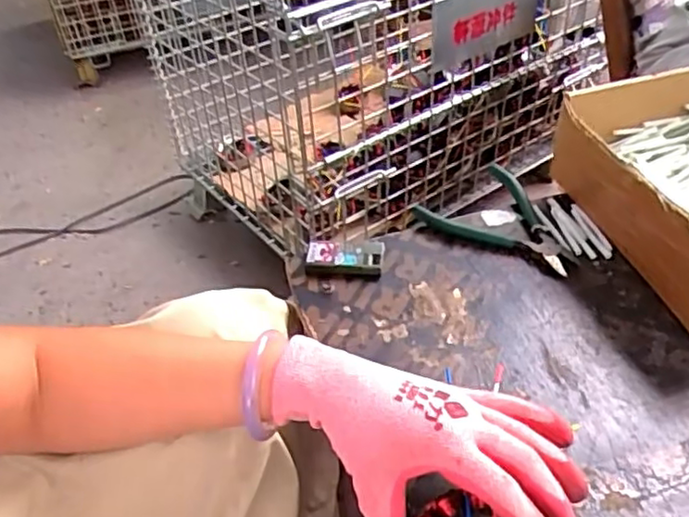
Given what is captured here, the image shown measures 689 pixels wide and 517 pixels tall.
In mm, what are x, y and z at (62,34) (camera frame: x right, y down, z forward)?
(-867, -687, 2007)

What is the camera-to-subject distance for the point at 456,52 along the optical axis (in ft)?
3.672

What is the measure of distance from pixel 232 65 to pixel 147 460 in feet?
3.426

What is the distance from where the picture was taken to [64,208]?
1.681 meters

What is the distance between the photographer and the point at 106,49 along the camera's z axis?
2.021m

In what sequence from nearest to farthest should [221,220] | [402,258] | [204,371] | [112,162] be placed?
[204,371], [402,258], [221,220], [112,162]

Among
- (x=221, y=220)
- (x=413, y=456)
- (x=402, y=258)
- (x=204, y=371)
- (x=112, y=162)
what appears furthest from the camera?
(x=112, y=162)

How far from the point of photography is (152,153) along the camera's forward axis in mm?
1783

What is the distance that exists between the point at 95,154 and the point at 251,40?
2.510 feet

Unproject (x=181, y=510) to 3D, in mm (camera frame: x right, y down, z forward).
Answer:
(-110, 170, 441)

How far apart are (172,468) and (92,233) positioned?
1.207 meters

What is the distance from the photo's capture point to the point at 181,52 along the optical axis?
135.8 cm

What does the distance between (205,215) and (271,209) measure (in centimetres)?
32.6

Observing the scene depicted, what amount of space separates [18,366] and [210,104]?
1.075 meters

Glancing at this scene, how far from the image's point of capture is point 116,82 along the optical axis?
207.2 centimetres

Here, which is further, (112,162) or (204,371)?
(112,162)

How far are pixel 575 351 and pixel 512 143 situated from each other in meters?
0.941

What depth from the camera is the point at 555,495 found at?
36.1 cm

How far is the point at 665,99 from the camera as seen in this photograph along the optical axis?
626mm

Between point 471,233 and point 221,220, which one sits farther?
point 221,220

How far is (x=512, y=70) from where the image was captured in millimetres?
1240

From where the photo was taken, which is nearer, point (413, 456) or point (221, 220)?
point (413, 456)

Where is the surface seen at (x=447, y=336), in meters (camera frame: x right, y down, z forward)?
(0.081, 0.061, 0.509)
